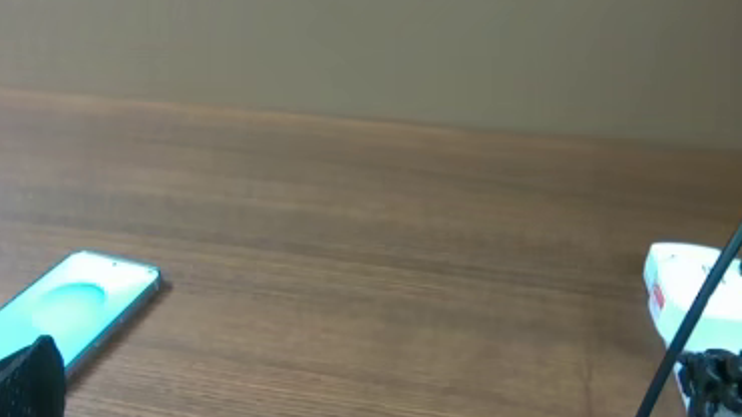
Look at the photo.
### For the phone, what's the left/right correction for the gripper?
left by 17.6 centimeters

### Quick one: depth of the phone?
around 37.1 centimeters

